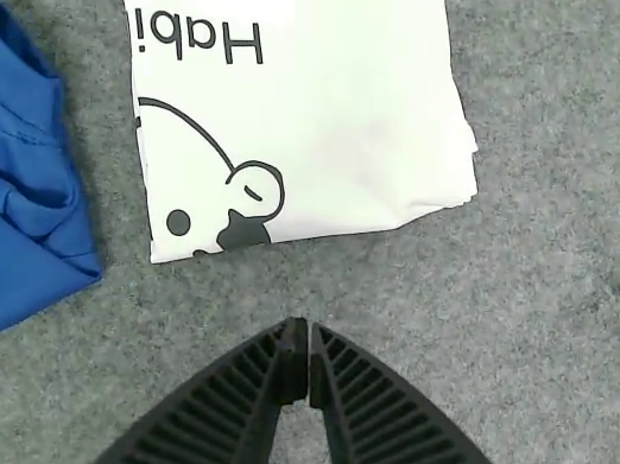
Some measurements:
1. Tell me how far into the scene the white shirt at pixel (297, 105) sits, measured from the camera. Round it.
Somewhere near 24 cm.
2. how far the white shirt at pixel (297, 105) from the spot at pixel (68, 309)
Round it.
I get 13 cm.
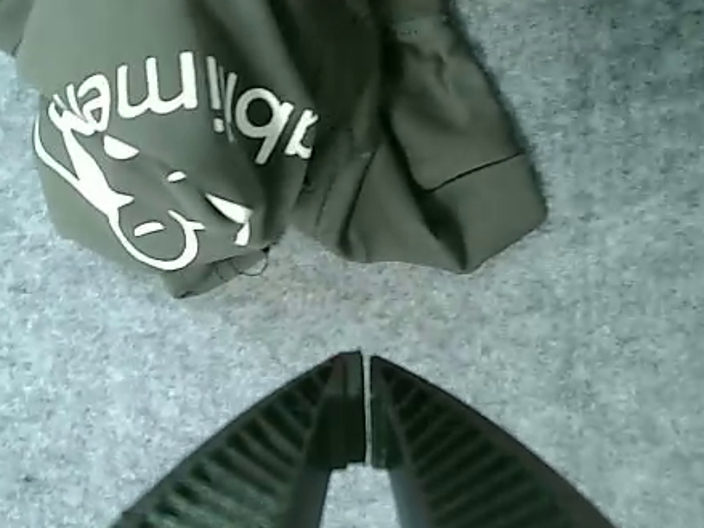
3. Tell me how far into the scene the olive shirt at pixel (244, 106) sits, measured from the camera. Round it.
Somewhere near 18 cm.
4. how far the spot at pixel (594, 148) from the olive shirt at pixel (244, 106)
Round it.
I get 11 cm.
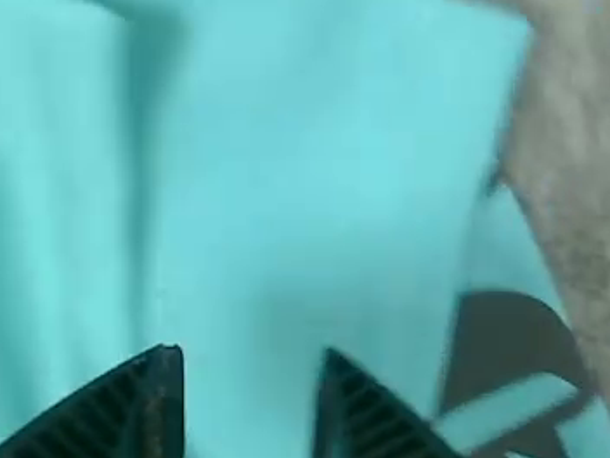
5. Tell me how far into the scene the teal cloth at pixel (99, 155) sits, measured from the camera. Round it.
Somewhere near 14 cm.
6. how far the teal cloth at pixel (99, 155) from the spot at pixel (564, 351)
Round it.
I get 10 cm.
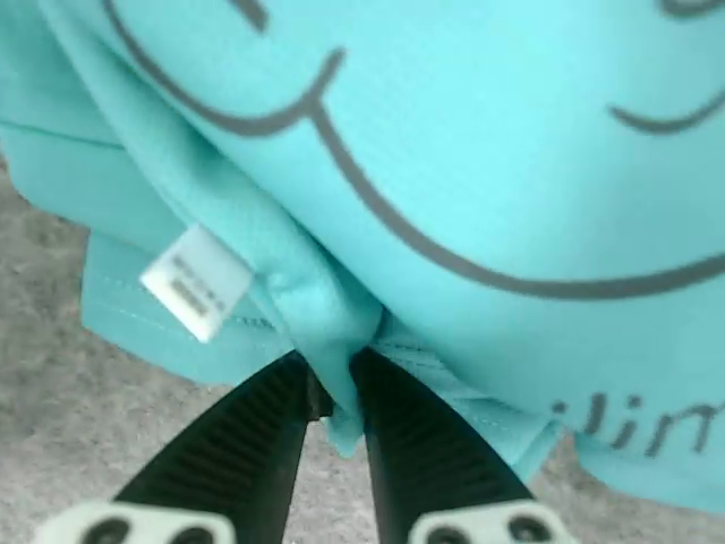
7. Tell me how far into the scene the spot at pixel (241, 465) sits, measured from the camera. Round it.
Somewhere near 9 cm.
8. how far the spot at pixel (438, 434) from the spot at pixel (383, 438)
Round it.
I get 1 cm.
